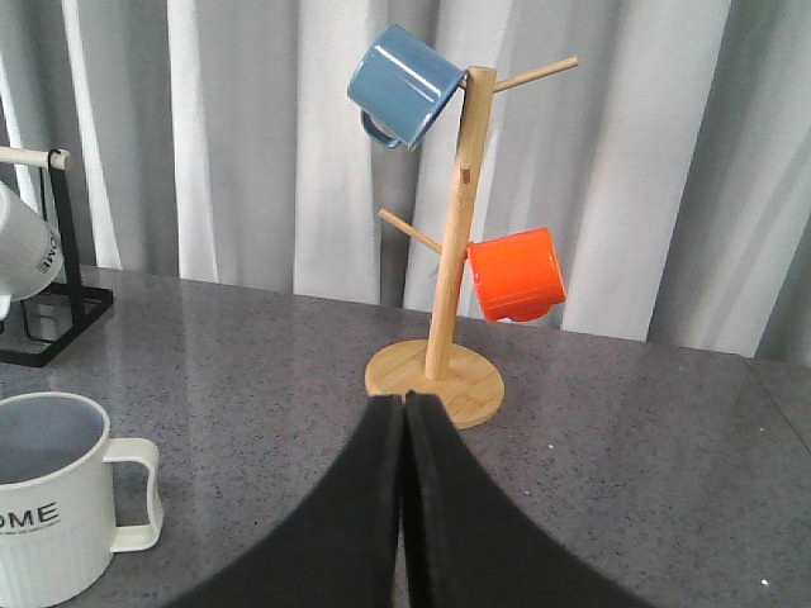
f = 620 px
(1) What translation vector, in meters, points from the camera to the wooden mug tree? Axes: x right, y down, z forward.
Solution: 0.034, 0.071, 0.573
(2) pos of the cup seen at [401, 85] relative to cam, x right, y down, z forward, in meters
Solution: 0.000, -0.147, 0.450
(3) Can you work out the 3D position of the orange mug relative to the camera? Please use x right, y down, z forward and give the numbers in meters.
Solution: 0.092, -0.014, 0.501
